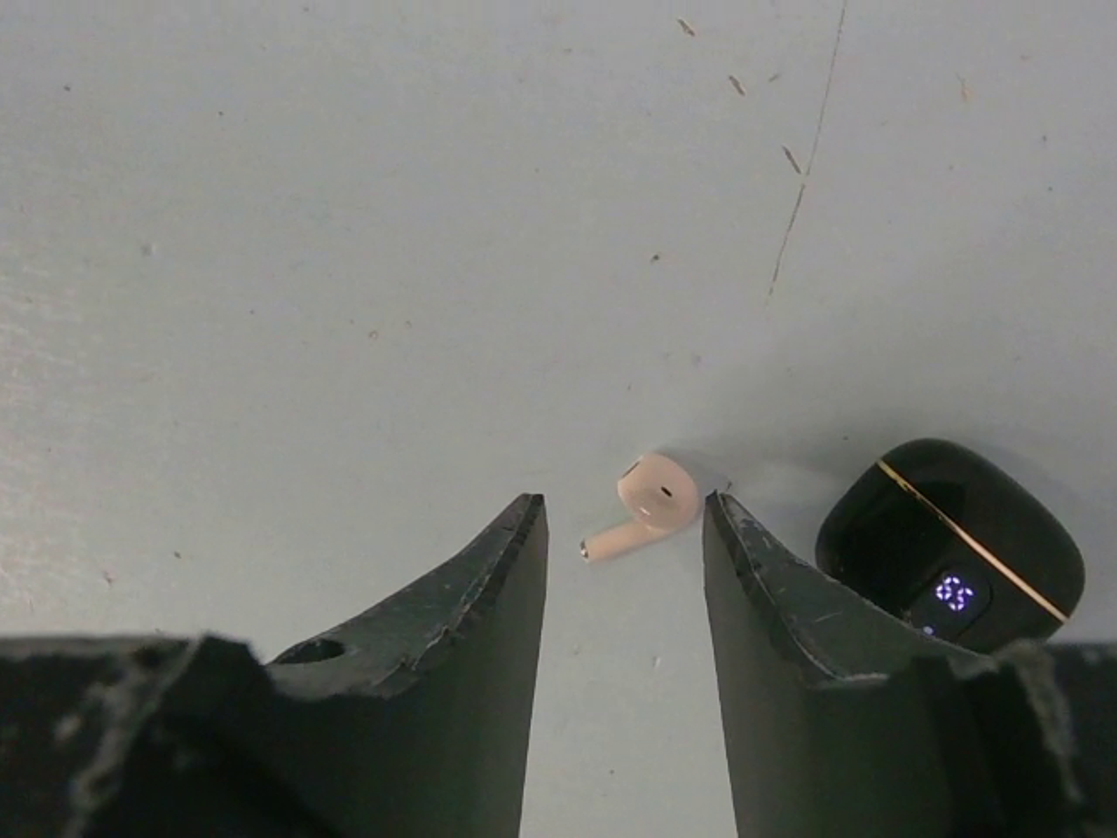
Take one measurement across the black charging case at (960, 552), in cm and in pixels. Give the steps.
Physical size ≈ 5.0 cm
Endpoints: (856, 483), (1063, 621)
Apparent size = sqrt((1063 - 856)^2 + (621 - 483)^2) = 249 px
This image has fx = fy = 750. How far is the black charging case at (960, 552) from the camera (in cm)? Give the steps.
Distance = focal length * physical size / apparent size = 750 * 5.0 / 249 = 15.1 cm
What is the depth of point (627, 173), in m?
0.158
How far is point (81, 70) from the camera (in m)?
0.158
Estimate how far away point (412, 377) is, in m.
0.170
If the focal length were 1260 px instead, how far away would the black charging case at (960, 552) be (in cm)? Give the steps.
Distance = focal length * physical size / apparent size = 1260 * 5.0 / 249 = 25.3 cm
